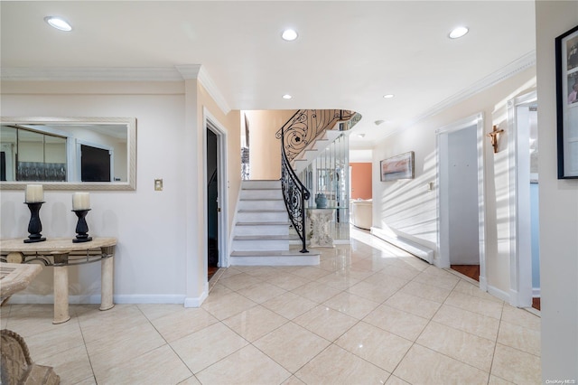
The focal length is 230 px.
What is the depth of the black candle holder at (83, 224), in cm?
234.6
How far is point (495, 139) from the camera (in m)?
2.67
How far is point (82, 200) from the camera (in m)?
2.32
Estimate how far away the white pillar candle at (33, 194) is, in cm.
228.1
